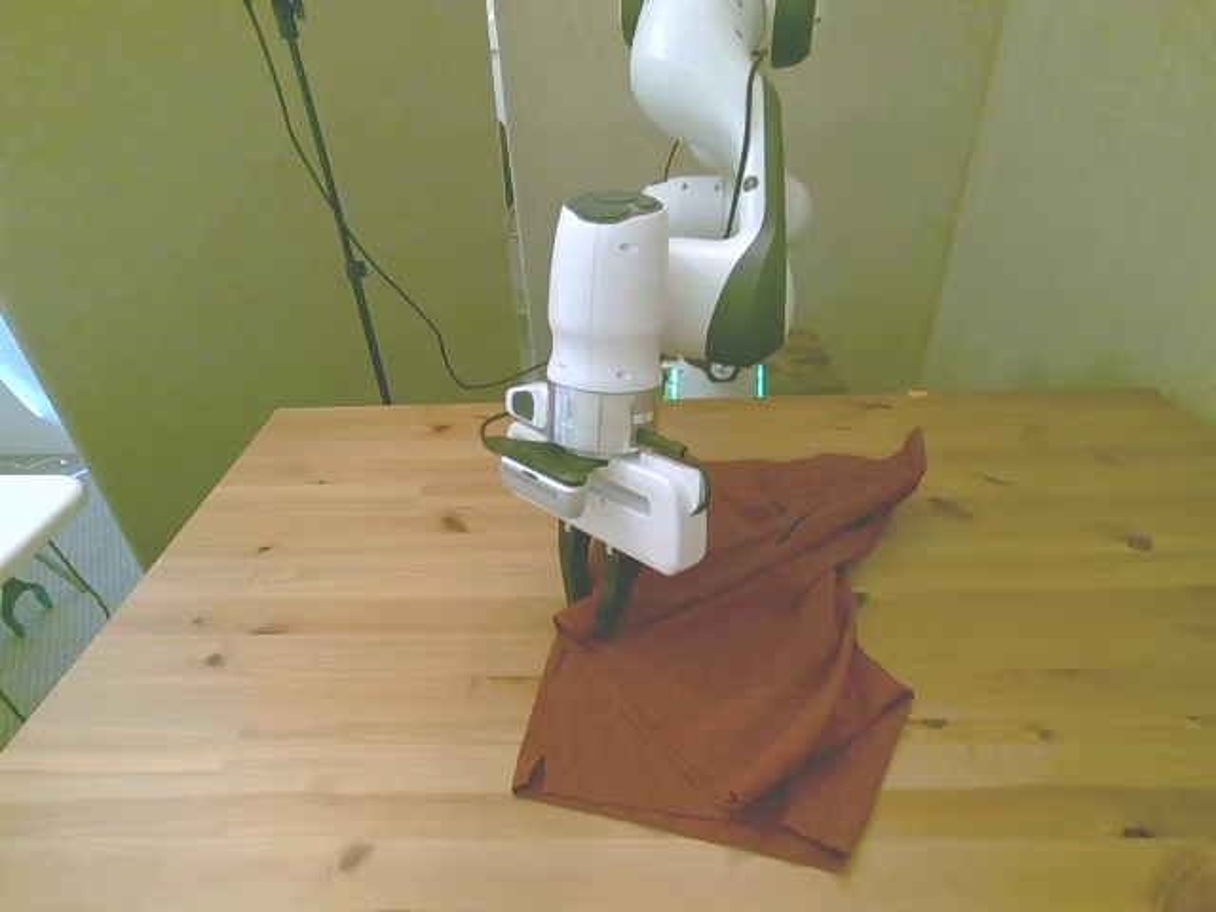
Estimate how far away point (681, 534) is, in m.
0.528
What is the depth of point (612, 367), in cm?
52.4
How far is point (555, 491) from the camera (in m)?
0.614
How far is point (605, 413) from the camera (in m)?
0.532
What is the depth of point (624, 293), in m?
0.502
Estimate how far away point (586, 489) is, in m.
0.585
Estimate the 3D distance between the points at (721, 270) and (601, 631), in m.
0.305
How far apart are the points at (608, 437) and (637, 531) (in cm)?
7.2
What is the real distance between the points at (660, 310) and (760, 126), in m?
0.209
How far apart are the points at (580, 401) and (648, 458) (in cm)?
6.5
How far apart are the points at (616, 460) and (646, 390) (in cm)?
5.6
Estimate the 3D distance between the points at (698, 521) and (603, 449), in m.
0.086
